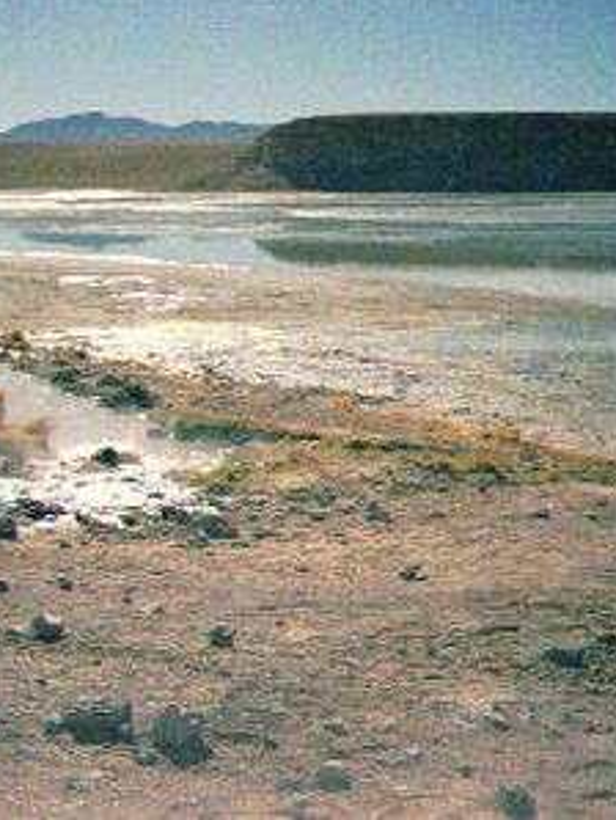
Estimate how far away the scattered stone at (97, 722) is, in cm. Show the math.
Opposite edges: (49, 724), (134, 724)
Real size ≈ 34.2 cm
Size in pixels = 134 - 49 = 85 px
Focal length ≈ 1260 px
Depth = focal length · real size / size in pixels = 1260 · 34.2 / 85 = 507.0 cm
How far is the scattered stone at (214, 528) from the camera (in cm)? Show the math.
Opposite edges: (192, 527), (236, 527)
Real size ≈ 29.3 cm
Size in pixels = 236 - 192 = 44 px
Depth = focal length · real size / size in pixels = 1260 · 29.3 / 44 = 839.0 cm
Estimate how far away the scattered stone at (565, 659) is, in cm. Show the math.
Opposite edges: (542, 656), (587, 659)
Real size ≈ 20.9 cm
Size in pixels = √((587 - 542)² + (659 - 656)²) = 45 px
Depth = focal length · real size / size in pixels = 1260 · 20.9 / 45 = 585.2 cm
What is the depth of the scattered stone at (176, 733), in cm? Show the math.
Opposite edges: (148, 737), (208, 737)
Real size ≈ 23.7 cm
Size in pixels = 208 - 148 = 60 px
Depth = focal length · real size / size in pixels = 1260 · 23.7 / 60 = 497.7 cm
